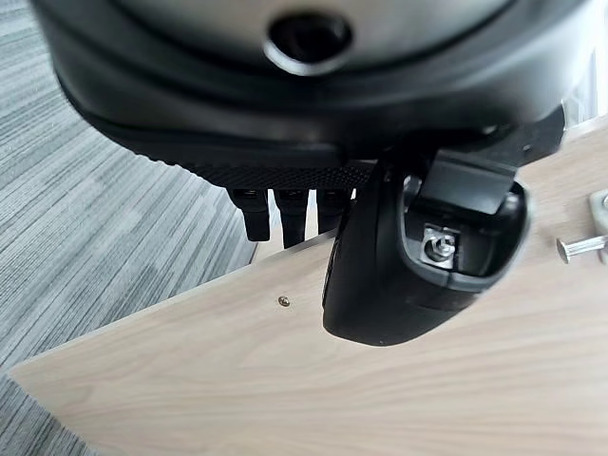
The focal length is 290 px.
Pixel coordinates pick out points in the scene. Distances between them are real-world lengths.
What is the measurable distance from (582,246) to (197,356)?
0.28 metres

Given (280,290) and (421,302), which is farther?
(280,290)

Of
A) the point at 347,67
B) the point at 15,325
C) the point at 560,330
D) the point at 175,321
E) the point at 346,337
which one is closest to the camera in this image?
the point at 347,67

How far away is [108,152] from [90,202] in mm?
174

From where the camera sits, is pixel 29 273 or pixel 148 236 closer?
pixel 29 273

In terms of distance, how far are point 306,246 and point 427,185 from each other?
0.10 meters

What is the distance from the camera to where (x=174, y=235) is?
889mm

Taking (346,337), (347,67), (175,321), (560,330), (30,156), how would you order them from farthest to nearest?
(30,156), (175,321), (560,330), (346,337), (347,67)

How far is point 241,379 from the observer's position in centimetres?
26.7

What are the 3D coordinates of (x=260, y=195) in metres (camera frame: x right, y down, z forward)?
(-0.024, -0.019, 0.124)

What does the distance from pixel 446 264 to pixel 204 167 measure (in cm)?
7.0

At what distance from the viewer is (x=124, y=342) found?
279mm

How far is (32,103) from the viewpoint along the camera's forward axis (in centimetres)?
70.4

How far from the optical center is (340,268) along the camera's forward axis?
3.39 inches

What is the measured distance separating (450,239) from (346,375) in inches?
7.80

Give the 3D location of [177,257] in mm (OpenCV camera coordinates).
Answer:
(-425, 57, 873)

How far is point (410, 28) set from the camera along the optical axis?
0.04m

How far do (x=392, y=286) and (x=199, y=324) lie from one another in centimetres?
20.0

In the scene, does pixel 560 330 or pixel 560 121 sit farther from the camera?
pixel 560 330

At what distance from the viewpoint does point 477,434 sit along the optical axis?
22.6cm

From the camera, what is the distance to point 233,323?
0.22 m

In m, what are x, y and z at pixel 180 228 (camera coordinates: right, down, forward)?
(-0.436, -0.033, 0.914)

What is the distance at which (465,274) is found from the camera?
63mm
